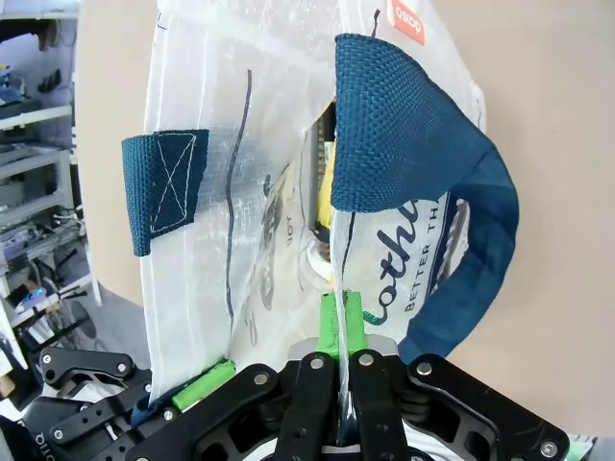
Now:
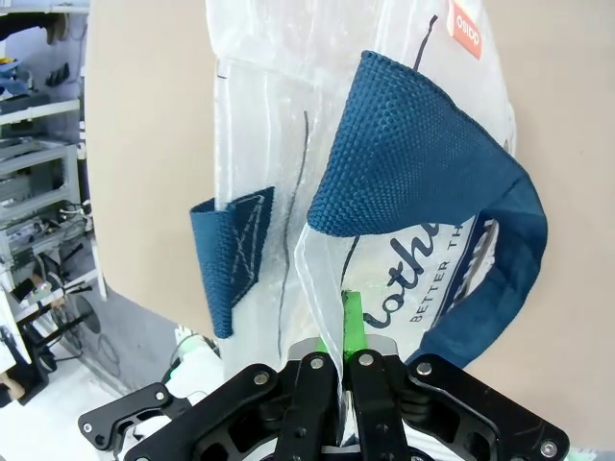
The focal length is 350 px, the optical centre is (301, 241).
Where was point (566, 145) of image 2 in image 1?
[541, 127]
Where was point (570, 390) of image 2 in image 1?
[559, 373]
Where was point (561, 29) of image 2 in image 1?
[533, 15]
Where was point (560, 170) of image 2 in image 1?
[536, 152]
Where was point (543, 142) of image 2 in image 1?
[517, 125]
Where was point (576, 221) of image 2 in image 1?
[554, 201]
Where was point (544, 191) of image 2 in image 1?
[520, 173]
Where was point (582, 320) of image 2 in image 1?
[567, 301]
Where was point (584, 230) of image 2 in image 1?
[564, 211]
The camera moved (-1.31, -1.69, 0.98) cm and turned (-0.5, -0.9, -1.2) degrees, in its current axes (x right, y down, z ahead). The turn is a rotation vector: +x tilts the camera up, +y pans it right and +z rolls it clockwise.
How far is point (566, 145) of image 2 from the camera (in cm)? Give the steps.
Same point in image 1: (541, 127)
Lens distortion: too large to triangulate
Depth ≈ 25.6 cm
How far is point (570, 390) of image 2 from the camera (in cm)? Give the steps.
Same point in image 1: (559, 373)
Lens distortion: too large to triangulate
Depth ≈ 30.0 cm
